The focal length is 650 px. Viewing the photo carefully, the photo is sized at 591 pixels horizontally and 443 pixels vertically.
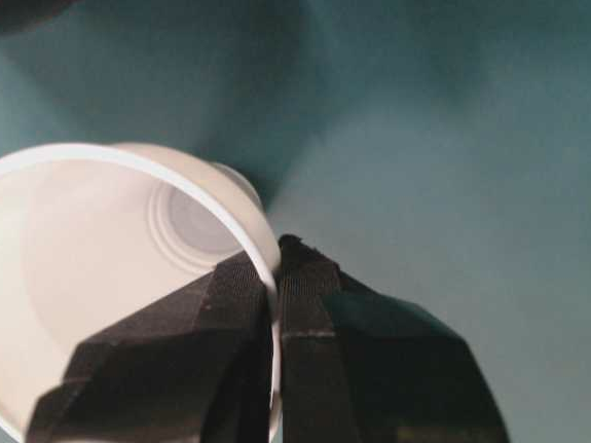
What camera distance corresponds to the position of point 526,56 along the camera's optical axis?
7.06 inches

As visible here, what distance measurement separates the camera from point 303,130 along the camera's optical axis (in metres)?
0.192

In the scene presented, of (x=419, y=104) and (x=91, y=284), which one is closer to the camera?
(x=91, y=284)

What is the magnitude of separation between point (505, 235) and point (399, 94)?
0.182ft

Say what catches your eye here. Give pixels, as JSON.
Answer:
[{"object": "cup", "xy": [94, 270]}]

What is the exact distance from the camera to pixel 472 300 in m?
0.208

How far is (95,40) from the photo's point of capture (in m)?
0.188

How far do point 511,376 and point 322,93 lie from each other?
11.6 centimetres

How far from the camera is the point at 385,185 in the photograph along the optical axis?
0.645ft

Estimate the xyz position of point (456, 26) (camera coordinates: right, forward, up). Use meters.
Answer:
(0.044, 0.178, 0.054)

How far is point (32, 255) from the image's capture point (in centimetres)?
13.8

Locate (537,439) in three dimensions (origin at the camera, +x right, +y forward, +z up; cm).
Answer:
(8.7, 22.5, -7.9)

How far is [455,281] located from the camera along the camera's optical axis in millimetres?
206

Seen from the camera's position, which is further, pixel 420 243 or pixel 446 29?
pixel 420 243

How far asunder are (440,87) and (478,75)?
0.011 m

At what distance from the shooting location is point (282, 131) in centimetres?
19.3

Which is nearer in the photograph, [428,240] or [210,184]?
[210,184]

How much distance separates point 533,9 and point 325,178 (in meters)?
0.075
